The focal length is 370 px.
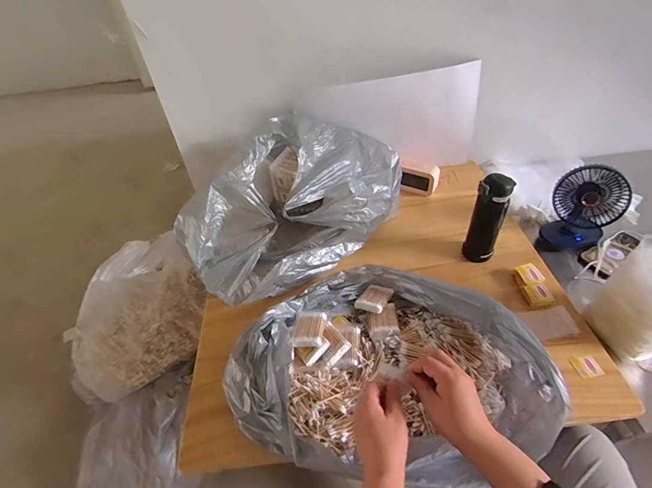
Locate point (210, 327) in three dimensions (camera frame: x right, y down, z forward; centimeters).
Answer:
(-24.0, 17.3, 77.5)

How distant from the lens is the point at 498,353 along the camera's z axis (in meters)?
0.660

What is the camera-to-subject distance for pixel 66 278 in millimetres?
1694

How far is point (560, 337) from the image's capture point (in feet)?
2.358

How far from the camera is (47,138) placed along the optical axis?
6.595 ft

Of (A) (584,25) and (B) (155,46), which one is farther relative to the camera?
(B) (155,46)

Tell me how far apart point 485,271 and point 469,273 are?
0.127ft

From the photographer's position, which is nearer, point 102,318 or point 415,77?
point 415,77

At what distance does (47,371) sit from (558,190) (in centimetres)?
172.1

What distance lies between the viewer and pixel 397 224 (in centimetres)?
103.8

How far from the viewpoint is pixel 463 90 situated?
1015 mm

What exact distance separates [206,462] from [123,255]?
0.571 meters

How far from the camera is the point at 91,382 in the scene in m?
1.034

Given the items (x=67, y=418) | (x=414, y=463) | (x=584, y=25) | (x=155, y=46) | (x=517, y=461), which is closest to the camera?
(x=517, y=461)

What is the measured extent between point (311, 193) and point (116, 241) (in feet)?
4.766

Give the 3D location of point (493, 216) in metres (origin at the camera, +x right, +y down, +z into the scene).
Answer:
(0.376, -0.063, 0.837)

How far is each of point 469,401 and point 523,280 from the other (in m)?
0.445

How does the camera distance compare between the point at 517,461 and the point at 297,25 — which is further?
the point at 297,25

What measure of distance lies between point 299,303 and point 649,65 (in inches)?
40.90

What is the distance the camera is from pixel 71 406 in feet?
4.035

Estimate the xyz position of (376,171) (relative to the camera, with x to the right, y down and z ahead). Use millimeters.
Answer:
(123, -177, 904)

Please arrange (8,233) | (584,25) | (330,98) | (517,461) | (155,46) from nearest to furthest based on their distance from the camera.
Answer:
(517,461) < (584,25) < (155,46) < (330,98) < (8,233)

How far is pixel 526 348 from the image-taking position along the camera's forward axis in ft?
1.856
